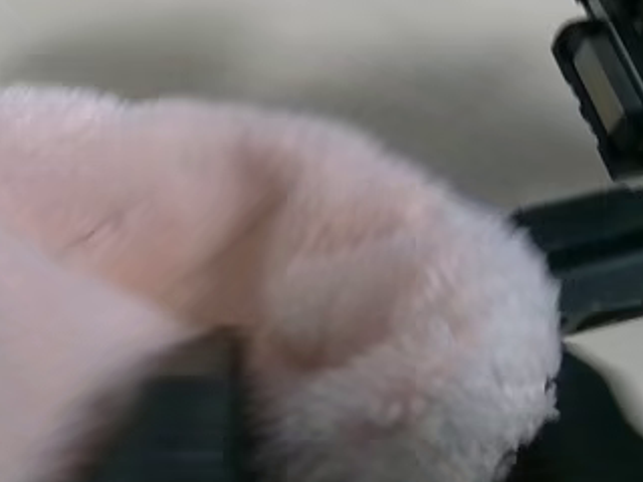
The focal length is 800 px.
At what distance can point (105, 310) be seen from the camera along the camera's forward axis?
97 millimetres

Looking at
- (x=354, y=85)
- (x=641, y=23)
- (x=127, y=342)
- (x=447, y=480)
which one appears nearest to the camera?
(x=447, y=480)

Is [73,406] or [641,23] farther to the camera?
[641,23]

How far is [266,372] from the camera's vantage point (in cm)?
9.0

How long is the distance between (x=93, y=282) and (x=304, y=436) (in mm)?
42

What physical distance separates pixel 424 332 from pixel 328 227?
3.2 centimetres

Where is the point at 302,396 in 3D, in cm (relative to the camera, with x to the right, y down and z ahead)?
(-0.2, 1.5, 7.6)

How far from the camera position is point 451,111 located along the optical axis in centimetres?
22.4

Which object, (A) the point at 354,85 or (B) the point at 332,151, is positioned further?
(A) the point at 354,85

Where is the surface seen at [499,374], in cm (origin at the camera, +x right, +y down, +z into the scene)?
(1.5, 1.2, 6.8)

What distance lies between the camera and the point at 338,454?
2.76 inches

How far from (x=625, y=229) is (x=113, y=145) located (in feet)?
0.240

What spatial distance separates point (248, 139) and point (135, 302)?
2.7 cm

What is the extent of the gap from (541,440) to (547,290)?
21mm

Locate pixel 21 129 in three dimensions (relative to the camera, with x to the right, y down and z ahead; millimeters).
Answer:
(-44, -16, 115)

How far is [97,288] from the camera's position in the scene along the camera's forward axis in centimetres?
10.1

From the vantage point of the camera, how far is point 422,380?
68 millimetres

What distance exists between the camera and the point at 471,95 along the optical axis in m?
0.231

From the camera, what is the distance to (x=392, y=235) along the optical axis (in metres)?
0.091

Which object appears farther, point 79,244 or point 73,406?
point 79,244

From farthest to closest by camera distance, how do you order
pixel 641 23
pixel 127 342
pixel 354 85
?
pixel 354 85 → pixel 641 23 → pixel 127 342

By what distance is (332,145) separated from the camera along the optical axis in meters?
0.106

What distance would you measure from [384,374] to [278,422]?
0.51 inches
